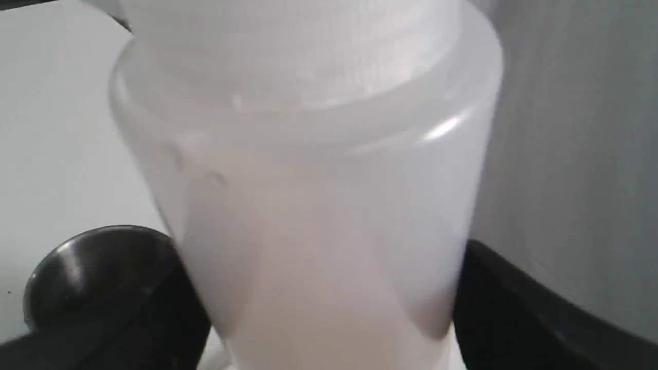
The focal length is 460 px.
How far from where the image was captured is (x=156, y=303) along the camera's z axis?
8.6 centimetres

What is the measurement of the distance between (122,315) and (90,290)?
0.856 ft

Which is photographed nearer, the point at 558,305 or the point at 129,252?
the point at 558,305

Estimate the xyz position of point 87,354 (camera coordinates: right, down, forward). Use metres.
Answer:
(-0.033, 0.025, 0.064)

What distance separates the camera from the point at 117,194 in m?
0.483

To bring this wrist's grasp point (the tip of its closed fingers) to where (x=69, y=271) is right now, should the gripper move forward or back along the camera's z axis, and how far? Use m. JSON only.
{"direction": "forward", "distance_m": 0.168}

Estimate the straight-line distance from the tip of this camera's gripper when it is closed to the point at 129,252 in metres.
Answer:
0.233

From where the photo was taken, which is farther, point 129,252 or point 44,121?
point 44,121

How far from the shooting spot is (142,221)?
46.5 cm

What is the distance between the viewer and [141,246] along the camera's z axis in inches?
12.20

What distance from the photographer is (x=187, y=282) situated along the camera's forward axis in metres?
0.101

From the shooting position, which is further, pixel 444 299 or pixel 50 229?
pixel 50 229

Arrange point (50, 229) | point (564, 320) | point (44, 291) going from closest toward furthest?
point (564, 320), point (44, 291), point (50, 229)

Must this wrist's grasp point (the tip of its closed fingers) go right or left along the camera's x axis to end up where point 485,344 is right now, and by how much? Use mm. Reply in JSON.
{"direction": "right", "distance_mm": 31}

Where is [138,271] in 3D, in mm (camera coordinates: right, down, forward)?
(-130, 66, 313)

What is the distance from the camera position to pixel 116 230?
0.997 ft

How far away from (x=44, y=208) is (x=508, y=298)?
474 millimetres

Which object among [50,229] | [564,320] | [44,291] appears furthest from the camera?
[50,229]

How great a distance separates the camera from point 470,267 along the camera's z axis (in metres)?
0.107

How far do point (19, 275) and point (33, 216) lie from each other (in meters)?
0.066

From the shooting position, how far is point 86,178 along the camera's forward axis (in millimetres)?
487

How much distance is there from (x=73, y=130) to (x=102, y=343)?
1.768 ft

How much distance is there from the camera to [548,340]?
0.240ft

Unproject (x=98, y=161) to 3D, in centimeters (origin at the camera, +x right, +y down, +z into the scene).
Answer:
(-25.4, -1.3, 50.9)

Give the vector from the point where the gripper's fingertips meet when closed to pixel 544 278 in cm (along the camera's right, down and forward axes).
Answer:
(43.6, 18.8, 82.2)

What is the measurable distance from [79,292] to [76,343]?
0.265 meters

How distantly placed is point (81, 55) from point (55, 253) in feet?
1.492
